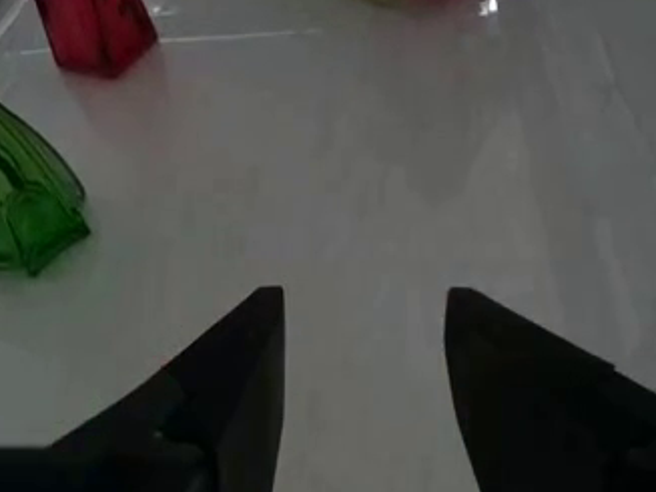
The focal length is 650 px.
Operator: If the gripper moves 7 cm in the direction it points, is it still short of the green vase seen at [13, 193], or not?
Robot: Yes
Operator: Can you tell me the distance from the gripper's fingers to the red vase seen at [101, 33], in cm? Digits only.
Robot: 34.5
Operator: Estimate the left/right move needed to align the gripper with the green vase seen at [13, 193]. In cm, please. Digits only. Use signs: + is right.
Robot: -14.5
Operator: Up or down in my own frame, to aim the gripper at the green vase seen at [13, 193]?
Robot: down
